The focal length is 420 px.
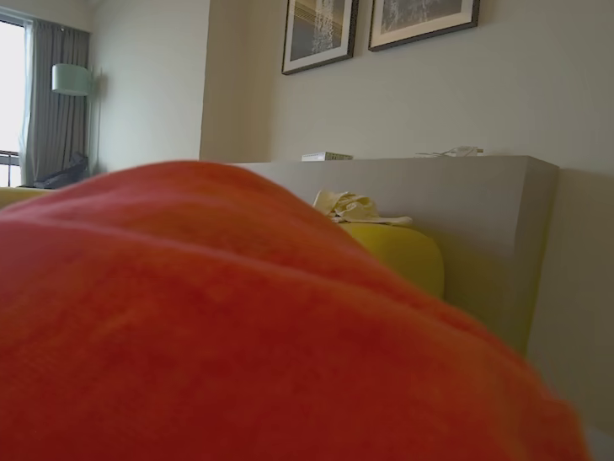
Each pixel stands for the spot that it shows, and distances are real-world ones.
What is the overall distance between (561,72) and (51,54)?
315.5 cm

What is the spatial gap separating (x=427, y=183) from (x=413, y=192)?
0.145 feet

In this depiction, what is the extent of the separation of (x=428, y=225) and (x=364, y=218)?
0.528 feet

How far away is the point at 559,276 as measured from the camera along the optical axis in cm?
120.4

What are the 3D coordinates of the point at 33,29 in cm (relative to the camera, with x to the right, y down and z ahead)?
(-200.1, -149.7, 269.3)

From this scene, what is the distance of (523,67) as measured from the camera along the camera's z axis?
1273mm

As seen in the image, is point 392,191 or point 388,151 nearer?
point 392,191

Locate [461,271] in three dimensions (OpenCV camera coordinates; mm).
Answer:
(362, 98, 1101)

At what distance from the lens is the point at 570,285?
3.908ft

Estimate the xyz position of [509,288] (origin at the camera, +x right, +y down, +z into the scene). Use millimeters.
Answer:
(449, 130, 1058)

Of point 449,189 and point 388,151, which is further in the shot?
point 388,151

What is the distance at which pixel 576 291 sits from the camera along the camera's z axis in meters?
1.19

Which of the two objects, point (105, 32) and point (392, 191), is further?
point (105, 32)

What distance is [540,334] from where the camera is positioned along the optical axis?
1.23 m

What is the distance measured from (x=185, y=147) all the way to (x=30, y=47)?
181.0cm

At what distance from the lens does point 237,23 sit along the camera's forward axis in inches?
80.26

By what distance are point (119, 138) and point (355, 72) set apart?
171.2 centimetres

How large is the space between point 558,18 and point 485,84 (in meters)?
0.23

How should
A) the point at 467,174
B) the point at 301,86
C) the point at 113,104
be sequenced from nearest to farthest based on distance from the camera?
the point at 467,174 < the point at 301,86 < the point at 113,104

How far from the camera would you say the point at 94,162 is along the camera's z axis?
2912 millimetres

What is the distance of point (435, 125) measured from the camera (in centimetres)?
144.2

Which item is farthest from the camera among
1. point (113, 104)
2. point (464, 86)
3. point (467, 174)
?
point (113, 104)

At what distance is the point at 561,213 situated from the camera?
120.4 cm
